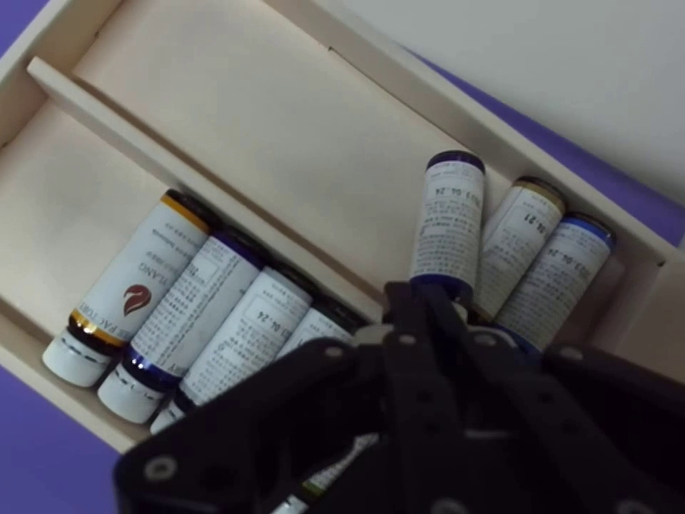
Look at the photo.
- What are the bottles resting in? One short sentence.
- They are in a pale wooden tray with a divider.
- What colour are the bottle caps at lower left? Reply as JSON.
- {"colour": "white"}
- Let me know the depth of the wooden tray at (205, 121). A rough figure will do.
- I'd estimate 0.22 m.
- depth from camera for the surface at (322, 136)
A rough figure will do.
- It's roughly 0.22 m from the lens.
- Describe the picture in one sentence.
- A black gripper reaches over a divided, pale wooden tray holding small labelled bottles, seen from above.
